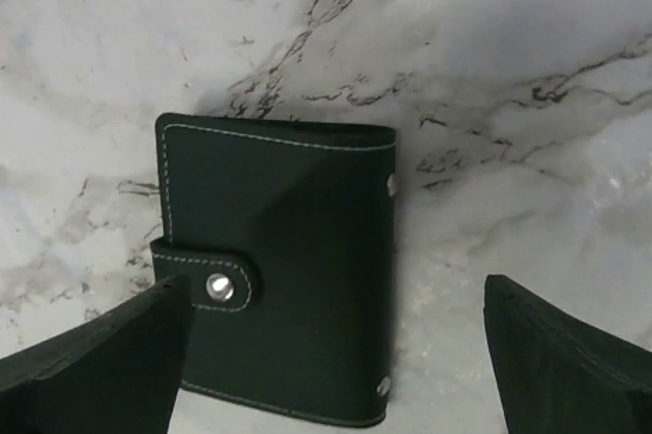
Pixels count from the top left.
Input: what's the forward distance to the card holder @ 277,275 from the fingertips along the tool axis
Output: 1.6cm.
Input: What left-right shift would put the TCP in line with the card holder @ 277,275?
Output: 1.9cm left.
